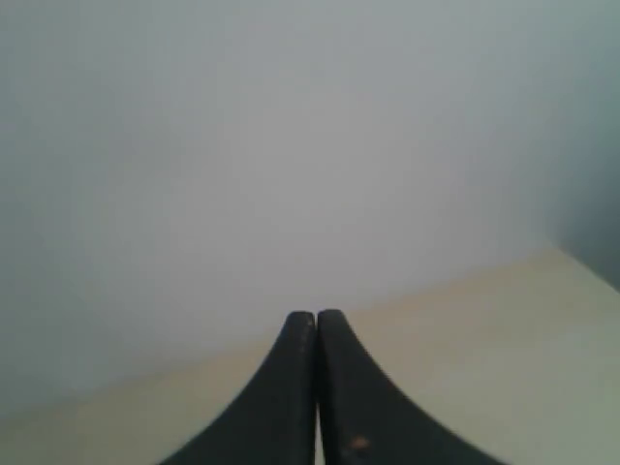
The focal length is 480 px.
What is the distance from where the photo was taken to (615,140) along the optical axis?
0.618 m

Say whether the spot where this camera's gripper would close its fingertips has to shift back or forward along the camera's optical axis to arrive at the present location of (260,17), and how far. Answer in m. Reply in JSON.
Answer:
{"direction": "forward", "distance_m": 0.353}

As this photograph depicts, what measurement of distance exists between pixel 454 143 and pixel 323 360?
1.707 feet

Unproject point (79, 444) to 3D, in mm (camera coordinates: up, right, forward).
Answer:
(-291, -288, 607)

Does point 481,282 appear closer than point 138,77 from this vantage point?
No

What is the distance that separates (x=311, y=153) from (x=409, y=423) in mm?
483

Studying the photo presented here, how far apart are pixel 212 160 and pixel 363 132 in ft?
0.567

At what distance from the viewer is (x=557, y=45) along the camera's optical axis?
0.536 metres

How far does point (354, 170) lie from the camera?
0.564 metres

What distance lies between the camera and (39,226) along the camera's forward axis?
524 mm

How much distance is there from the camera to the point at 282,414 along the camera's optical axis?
7.4 cm

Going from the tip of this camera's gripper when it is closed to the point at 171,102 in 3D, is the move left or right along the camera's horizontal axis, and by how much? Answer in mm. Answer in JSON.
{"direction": "left", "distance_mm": 141}

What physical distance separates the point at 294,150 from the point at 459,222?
0.824 feet

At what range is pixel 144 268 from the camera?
0.573 m

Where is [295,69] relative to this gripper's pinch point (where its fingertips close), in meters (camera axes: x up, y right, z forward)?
(0.183, -0.014, 0.378)

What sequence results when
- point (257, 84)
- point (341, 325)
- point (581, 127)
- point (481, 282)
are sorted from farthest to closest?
point (481, 282) → point (581, 127) → point (257, 84) → point (341, 325)

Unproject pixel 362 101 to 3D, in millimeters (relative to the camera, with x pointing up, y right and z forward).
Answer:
(123, 60, 526)

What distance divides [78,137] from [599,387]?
0.598 metres

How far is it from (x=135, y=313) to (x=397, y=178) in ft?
1.204

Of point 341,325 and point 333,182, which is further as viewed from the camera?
point 333,182

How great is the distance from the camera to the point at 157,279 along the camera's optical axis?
58.4cm

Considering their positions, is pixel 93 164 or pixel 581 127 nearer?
pixel 93 164

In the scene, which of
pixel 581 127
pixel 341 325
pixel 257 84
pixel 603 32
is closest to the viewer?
pixel 341 325

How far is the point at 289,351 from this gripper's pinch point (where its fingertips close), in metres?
0.027

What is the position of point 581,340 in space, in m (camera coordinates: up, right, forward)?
(-0.148, 0.317, 0.559)

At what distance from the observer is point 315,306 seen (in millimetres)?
656

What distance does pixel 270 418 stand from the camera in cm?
7.3
